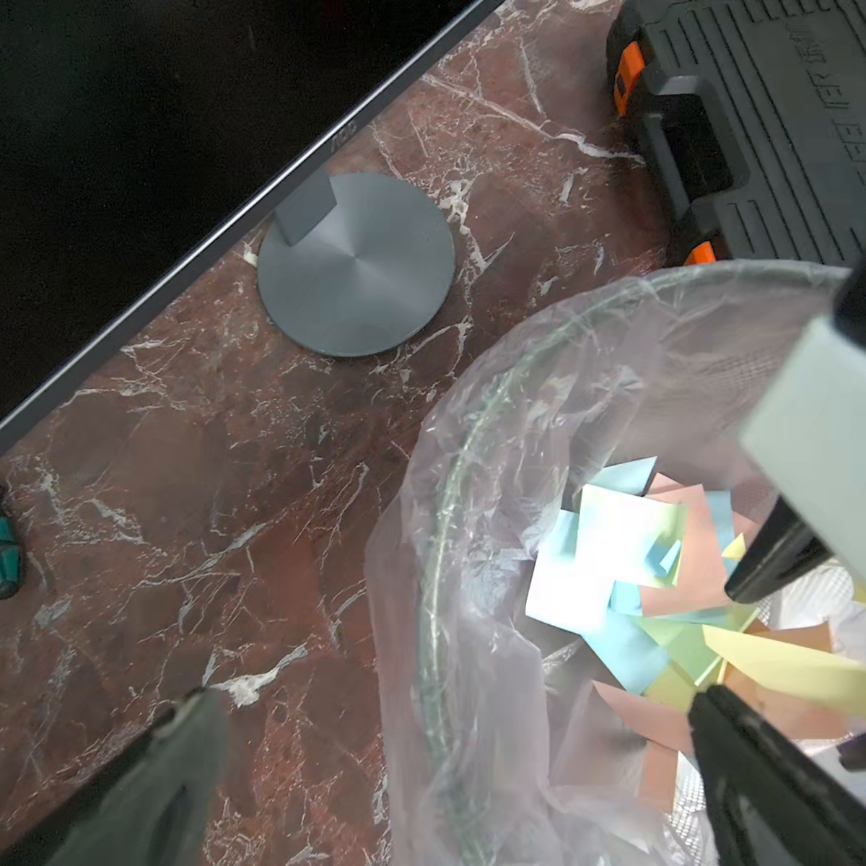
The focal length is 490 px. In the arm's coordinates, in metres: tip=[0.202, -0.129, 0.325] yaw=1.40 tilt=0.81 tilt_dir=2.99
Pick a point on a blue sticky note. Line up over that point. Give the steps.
Blue sticky note: at (628, 651)
Spot straight below the gripper: (460, 673)
Gap right in the picture ≈ 0.103 m
Gap up in the picture ≈ -0.005 m (as if seen from straight overhead; perspective puts the point's pixel above the landing spot)
Picture right, in the arm's axes = (cos(yaw), sin(yaw)) = (cos(1.40), sin(1.40)) = (0.170, 0.985)
Picture up, in the arm's axes = (-sin(yaw), cos(yaw)) = (-0.985, 0.170)
Move = gap right × picture right + gap up × picture up = 0.103 × (0.170, 0.985) + (-0.005) × (-0.985, 0.170) = (0.022, 0.101) m
Goal = tip + move = (0.202, -0.129) + (0.022, 0.101) = (0.224, -0.028) m
Distance to move = √(0.022² + 0.101²) = 0.103 m
Lined up before the move (within 0.02 m)? 0.103 ≥ 0.02, so no
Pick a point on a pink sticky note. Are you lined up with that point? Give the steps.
Pink sticky note: at (648, 716)
Spot straight below the gripper: (460, 673)
Gap right in the picture ≈ 0.113 m
Gap up in the picture ≈ -0.039 m
Picture right, in the arm's axes = (cos(yaw), sin(yaw)) = (cos(1.40), sin(1.40)) = (0.170, 0.985)
Picture up, in the arm's axes = (-sin(yaw), cos(yaw)) = (-0.985, 0.170)
Move = gap right × picture right + gap up × picture up = 0.113 × (0.170, 0.985) + (-0.039) × (-0.985, 0.170) = (0.058, 0.105) m
Goal = tip + move = (0.202, -0.129) + (0.058, 0.105) = (0.260, -0.024) m
Distance to move = √(0.058² + 0.105²) = 0.120 m
Lined up (within 0.02 m)? 0.120 ≥ 0.02, so no
